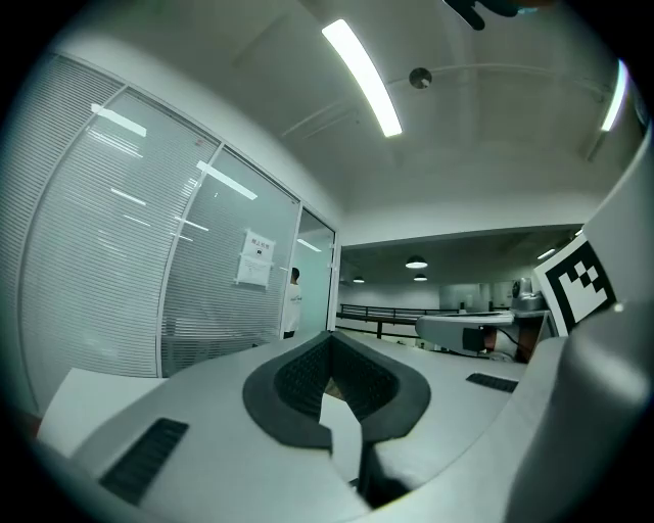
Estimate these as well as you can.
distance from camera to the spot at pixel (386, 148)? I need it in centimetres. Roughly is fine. 226 cm.
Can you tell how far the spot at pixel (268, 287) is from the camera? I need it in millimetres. 1516 mm.
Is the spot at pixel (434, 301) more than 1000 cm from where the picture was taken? No.
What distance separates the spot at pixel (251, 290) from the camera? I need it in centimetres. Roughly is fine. 136 cm.
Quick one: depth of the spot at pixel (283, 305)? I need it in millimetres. 1657 mm.
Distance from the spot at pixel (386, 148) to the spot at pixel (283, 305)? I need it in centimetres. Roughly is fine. 295 cm.
